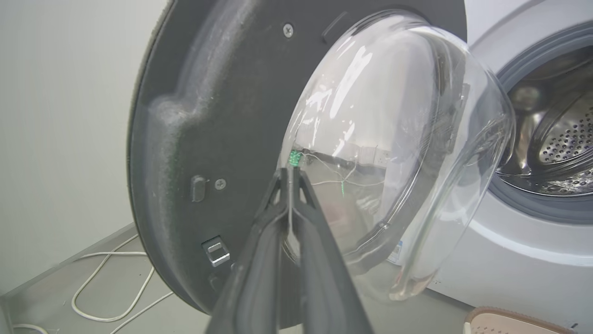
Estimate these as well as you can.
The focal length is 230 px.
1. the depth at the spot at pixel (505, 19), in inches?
13.2 in.
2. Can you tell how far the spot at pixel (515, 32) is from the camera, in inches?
13.5 in.
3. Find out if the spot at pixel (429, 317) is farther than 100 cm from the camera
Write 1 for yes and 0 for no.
0
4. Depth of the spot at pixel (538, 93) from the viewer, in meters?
0.613 m.
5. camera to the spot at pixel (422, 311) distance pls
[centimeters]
57.1 cm.
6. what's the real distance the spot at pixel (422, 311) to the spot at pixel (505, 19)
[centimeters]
64.9 cm.
